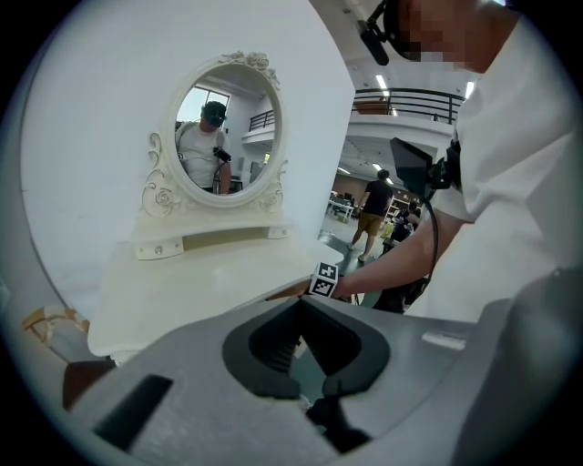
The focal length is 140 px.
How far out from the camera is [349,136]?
2848 millimetres

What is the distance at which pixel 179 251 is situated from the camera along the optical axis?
40.2cm

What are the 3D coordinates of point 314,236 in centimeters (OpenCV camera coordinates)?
(19.5, 3.6, 125.4)

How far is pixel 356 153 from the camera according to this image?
3725 millimetres

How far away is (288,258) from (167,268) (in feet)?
1.477

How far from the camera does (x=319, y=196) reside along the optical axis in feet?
3.480

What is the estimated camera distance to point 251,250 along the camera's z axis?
56.5 centimetres

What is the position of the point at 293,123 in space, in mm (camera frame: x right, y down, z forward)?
(1, -585, 622)

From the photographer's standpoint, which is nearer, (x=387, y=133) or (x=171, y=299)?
(x=171, y=299)

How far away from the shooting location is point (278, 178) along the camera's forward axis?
698 millimetres

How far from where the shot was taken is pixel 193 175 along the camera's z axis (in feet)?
1.461

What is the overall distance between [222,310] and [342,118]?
4.540 ft

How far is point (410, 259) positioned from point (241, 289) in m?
0.450

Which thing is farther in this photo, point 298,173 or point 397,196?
point 397,196

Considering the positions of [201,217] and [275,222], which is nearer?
[201,217]

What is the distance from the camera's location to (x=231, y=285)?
369 millimetres

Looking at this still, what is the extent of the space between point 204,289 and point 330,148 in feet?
3.682
